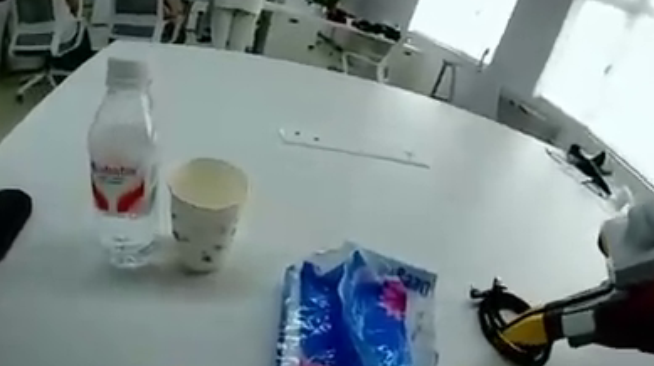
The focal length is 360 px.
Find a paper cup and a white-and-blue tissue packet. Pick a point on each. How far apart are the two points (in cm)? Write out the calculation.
Paper cup: at (209, 190), depth ≈ 28.5 cm
White-and-blue tissue packet: at (355, 358), depth ≈ 23.4 cm
Offset in the image plane ≈ 17.1 cm
Depth offset = 28.5 - 23.4 = 5.1 cm
Distance = √(offset in the image plane² + depth offset²) = √(17.1² + 5.1²) = 17.8 cm
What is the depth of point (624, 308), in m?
0.22
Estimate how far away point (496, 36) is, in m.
2.91
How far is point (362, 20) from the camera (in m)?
3.37
